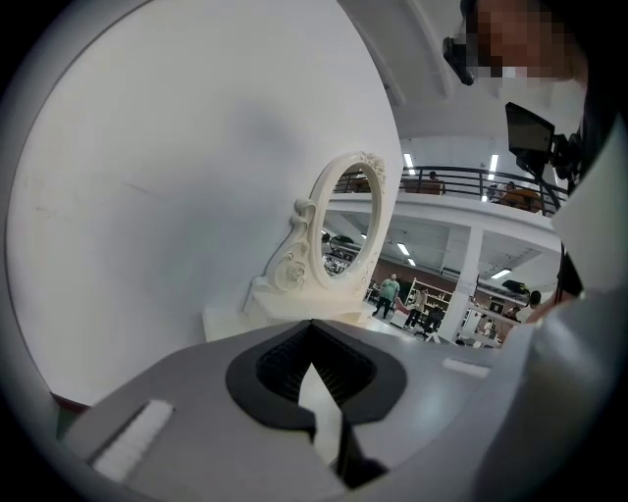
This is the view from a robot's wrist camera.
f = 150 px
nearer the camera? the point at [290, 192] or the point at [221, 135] point at [221, 135]
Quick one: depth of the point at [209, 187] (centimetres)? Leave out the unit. 31.5
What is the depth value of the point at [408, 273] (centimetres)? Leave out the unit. 515.1
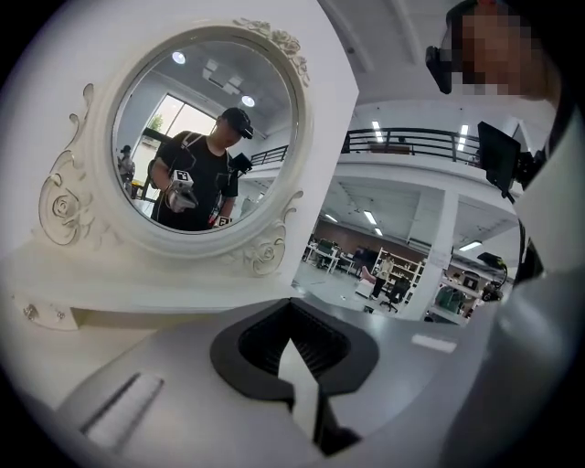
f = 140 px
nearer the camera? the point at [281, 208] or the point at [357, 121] point at [281, 208]
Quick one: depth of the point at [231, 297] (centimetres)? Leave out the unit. 29.5
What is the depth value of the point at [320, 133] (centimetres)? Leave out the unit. 45.1
